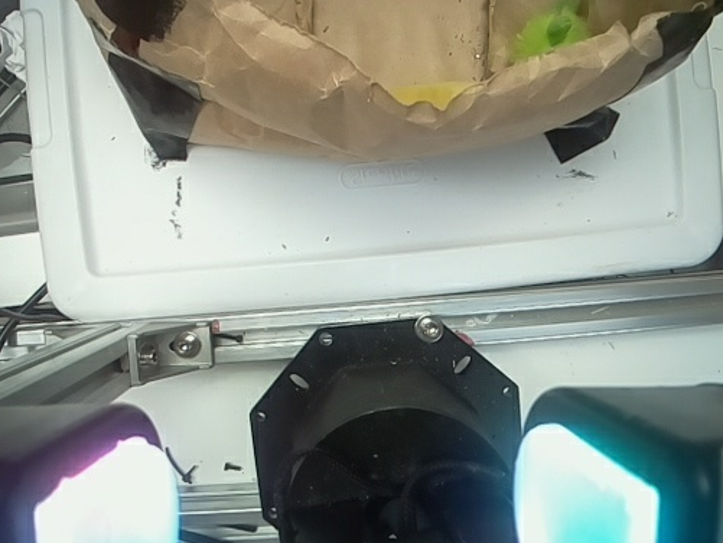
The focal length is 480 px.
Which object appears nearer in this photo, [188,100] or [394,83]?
[188,100]

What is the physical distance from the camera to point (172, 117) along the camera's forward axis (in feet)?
0.752

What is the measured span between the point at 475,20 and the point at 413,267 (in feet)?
0.503

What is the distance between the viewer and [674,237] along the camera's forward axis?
29.2 centimetres

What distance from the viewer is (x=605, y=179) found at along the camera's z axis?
0.950ft

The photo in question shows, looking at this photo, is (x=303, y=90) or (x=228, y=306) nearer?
(x=303, y=90)

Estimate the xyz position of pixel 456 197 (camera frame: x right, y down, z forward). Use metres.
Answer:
(0.056, -0.044, 0.284)

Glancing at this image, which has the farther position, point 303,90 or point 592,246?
point 592,246

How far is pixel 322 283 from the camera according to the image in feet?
0.924

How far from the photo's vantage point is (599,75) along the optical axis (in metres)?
0.168

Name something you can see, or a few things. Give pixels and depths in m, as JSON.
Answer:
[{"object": "metal rail", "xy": [279, 341], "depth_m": 0.281}]

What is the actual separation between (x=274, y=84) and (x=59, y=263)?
0.633 feet

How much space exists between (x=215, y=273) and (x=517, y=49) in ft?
0.699

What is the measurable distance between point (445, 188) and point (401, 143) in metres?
0.102

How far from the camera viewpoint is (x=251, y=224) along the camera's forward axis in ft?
0.915

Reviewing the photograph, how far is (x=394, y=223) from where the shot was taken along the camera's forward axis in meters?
0.283

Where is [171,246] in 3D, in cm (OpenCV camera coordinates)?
(-11.3, -1.5, 27.6)

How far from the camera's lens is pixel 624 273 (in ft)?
0.949
